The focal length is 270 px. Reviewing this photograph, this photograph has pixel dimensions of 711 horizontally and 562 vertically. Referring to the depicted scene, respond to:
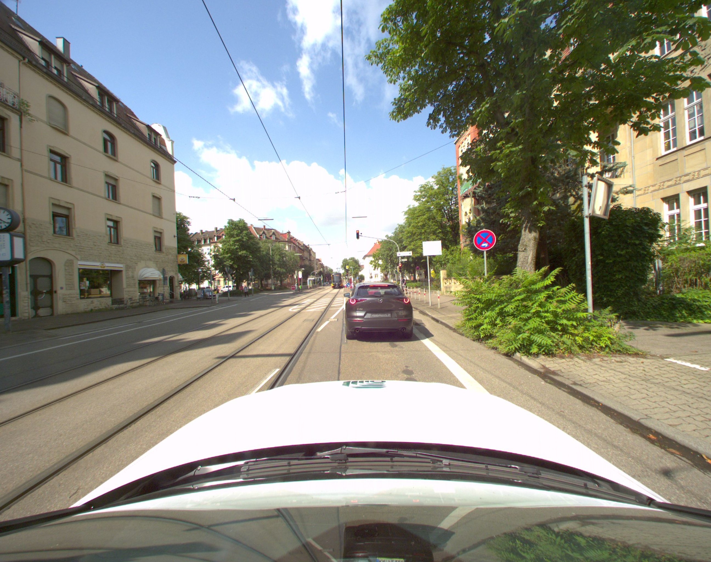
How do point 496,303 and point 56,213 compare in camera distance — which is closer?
point 496,303

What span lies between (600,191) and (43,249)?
26.3 metres

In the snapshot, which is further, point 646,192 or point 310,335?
point 646,192

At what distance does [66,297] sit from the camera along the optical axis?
56.7 ft

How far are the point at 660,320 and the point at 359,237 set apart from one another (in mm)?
21424

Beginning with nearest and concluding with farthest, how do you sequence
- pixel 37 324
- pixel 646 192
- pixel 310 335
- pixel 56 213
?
1. pixel 310 335
2. pixel 646 192
3. pixel 37 324
4. pixel 56 213

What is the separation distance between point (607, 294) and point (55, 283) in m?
28.0

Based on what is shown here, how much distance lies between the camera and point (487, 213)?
37.5 ft

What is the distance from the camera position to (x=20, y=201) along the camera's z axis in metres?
14.1

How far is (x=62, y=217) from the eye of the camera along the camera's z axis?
19.5 meters

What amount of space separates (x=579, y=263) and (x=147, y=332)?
15197mm

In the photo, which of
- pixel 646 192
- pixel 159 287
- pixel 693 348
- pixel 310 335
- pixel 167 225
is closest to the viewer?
pixel 693 348

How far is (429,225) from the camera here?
104 ft

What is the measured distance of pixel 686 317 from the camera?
6.92 metres

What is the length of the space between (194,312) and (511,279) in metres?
19.7

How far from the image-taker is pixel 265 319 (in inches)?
459

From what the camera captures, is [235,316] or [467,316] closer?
[467,316]

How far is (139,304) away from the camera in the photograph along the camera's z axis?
2338 centimetres

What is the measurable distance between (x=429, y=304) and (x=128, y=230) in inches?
1005

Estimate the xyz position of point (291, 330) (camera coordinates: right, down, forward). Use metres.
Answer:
(-2.20, 1.62, 8.48)

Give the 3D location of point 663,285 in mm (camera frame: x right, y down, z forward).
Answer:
(11055, 227, 9716)

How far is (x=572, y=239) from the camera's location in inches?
334

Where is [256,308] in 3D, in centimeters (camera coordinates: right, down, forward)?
(-721, 196, 1848)
